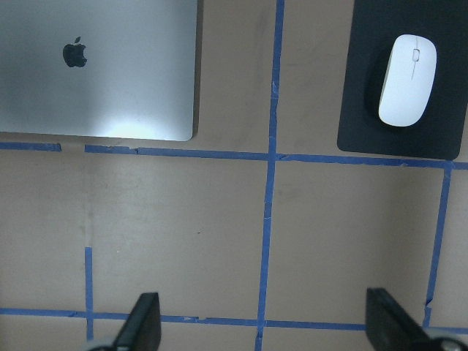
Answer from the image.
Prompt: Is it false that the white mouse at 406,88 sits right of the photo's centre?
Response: No.

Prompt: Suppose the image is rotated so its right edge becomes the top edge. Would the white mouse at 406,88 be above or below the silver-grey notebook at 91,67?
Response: Above.

